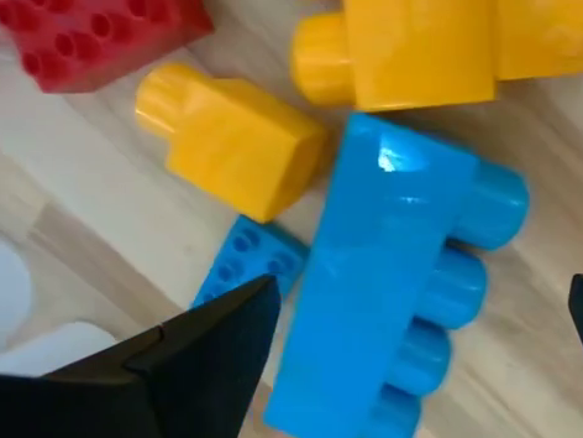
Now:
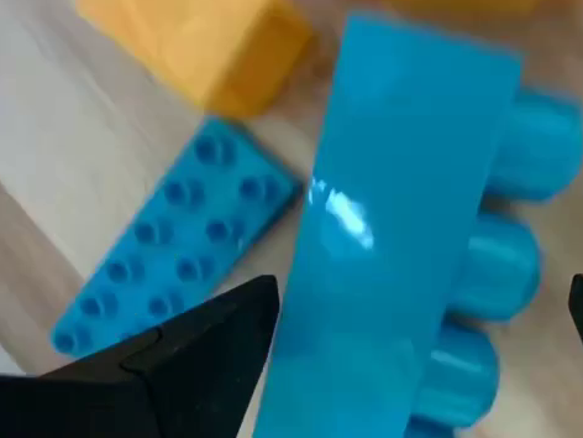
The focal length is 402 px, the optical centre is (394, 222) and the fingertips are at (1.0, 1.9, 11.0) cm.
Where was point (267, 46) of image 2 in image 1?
[298, 160]
